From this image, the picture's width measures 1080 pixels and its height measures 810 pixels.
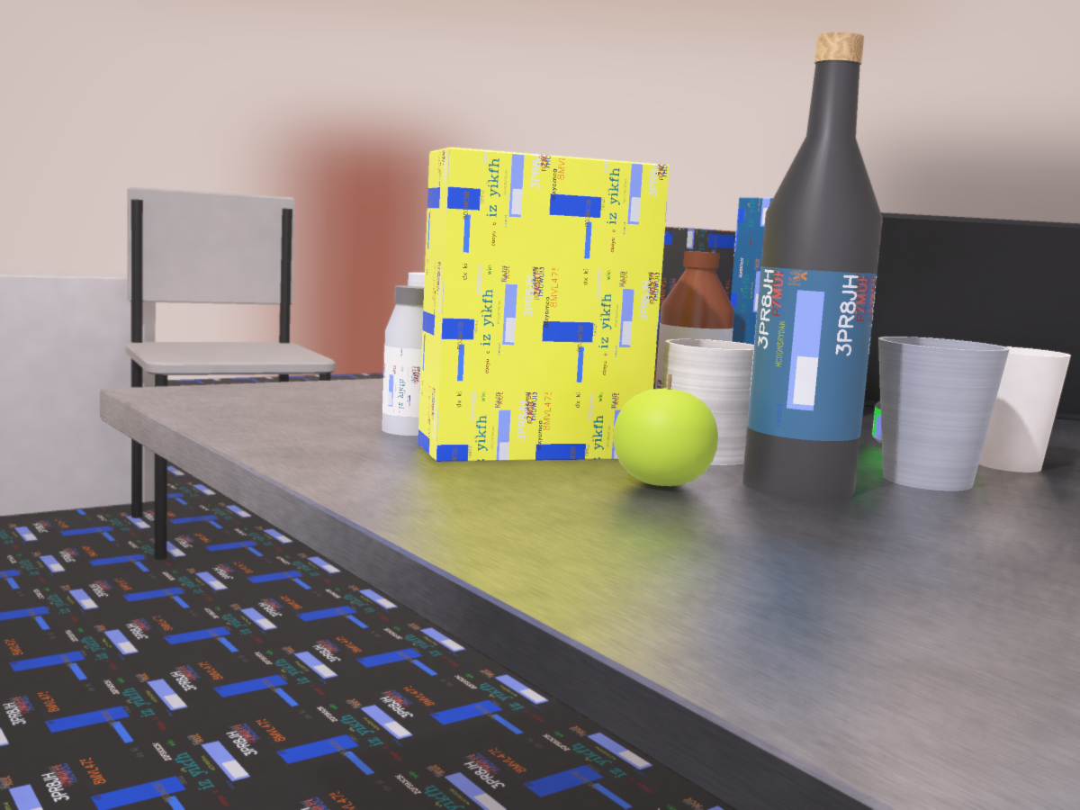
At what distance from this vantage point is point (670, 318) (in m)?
0.936

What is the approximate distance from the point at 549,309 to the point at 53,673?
1.496 metres

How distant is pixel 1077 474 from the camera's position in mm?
871

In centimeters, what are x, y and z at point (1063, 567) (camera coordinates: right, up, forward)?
(28.6, -8.9, 60.5)

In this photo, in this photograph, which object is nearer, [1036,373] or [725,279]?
[1036,373]

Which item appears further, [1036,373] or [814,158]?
[1036,373]

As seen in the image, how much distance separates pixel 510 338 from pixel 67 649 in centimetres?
156.6

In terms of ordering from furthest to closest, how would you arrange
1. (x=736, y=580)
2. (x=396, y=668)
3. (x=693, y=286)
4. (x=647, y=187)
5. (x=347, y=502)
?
(x=396, y=668) → (x=693, y=286) → (x=647, y=187) → (x=347, y=502) → (x=736, y=580)

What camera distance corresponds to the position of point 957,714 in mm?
403

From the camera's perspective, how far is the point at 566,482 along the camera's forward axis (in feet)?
2.430

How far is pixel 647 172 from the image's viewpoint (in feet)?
2.618

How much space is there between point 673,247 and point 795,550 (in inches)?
19.16

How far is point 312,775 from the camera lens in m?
1.610

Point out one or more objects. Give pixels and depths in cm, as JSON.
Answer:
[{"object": "cup", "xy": [936, 409], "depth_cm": 76.9}]

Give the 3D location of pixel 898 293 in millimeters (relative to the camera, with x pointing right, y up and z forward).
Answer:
(353, 109, 1091)

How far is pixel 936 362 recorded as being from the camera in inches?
29.95

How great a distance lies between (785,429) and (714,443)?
0.048 m

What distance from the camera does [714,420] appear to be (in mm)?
736
